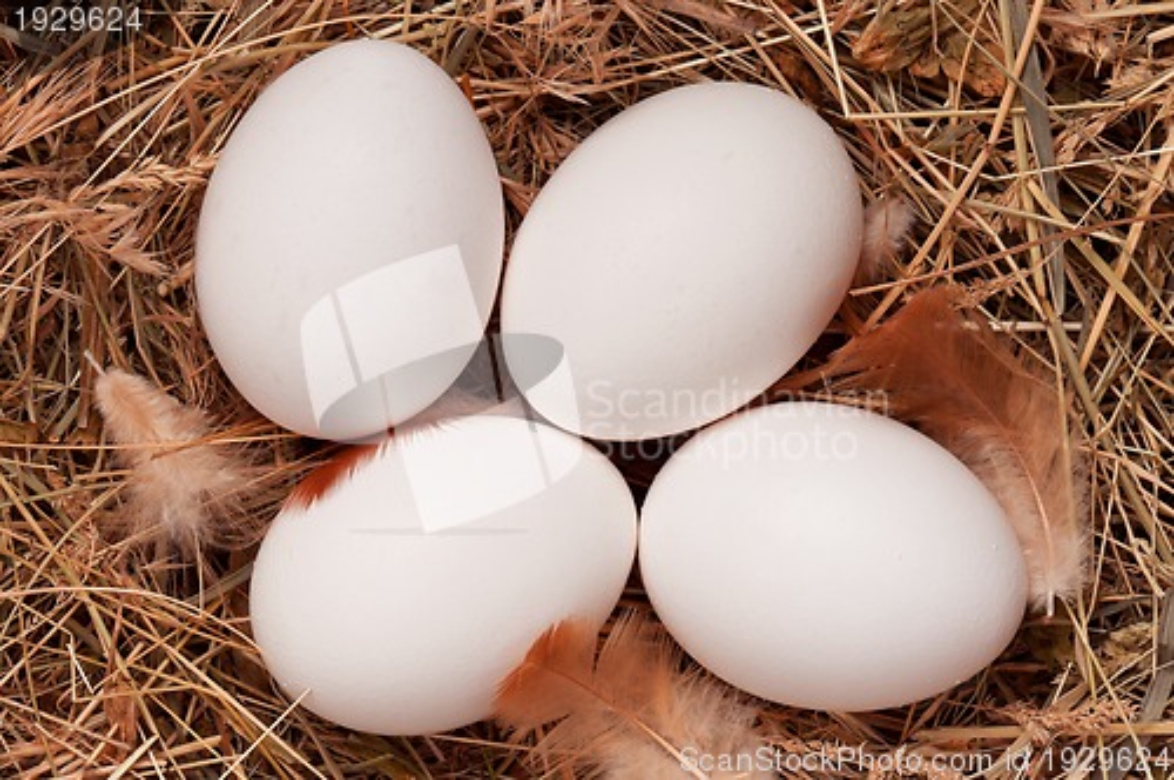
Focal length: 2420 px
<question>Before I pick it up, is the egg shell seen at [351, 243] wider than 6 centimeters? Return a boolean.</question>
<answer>false</answer>
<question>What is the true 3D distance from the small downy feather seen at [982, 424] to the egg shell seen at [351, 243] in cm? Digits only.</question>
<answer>9.8</answer>
